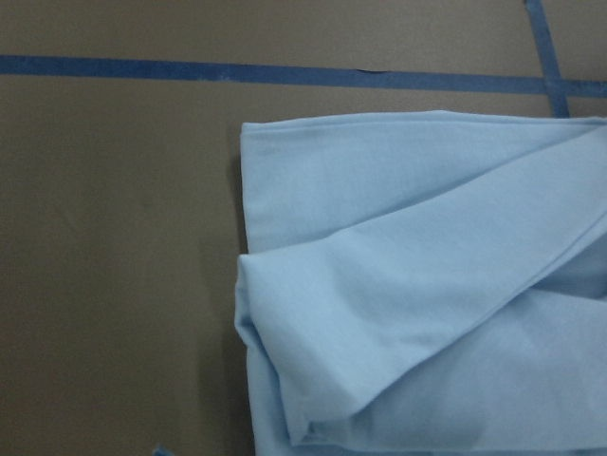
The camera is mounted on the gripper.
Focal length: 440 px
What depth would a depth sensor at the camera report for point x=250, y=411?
About 166mm.
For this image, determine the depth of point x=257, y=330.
About 164mm.
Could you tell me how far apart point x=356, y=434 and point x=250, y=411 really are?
About 40mm.
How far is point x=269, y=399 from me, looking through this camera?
About 161mm.
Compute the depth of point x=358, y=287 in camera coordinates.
About 168mm.
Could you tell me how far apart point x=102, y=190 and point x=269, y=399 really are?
About 110mm.
